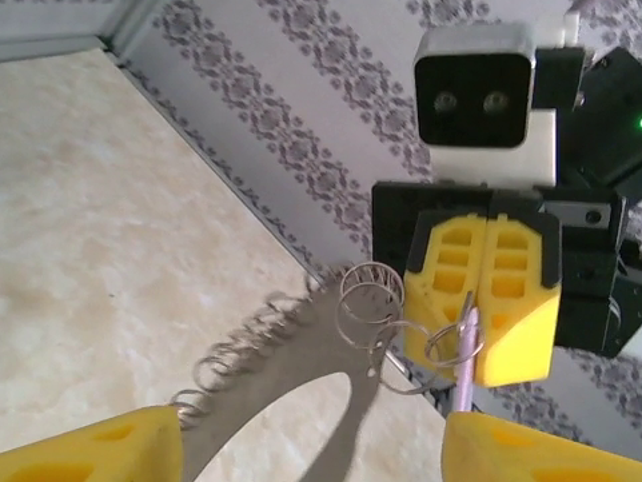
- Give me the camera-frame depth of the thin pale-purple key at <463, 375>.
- about 15.8 centimeters
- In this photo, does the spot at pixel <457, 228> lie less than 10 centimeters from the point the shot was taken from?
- no
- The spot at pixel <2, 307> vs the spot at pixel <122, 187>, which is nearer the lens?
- the spot at pixel <2, 307>
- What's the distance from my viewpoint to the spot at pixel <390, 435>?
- about 63.7 centimeters
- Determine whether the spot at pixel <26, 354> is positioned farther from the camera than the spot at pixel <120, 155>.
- no
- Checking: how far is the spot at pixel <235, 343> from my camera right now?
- about 54.1 centimeters
